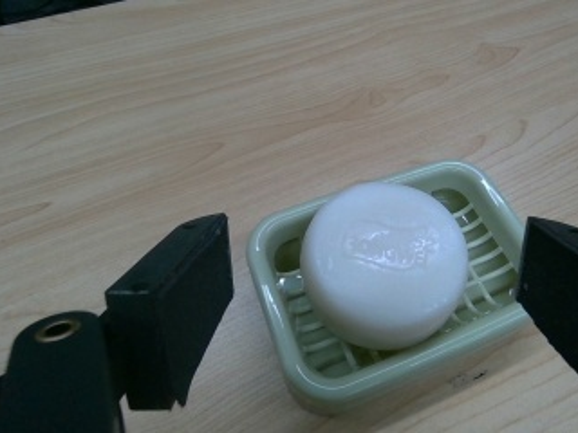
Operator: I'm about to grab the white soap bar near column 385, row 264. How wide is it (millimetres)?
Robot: 62 mm
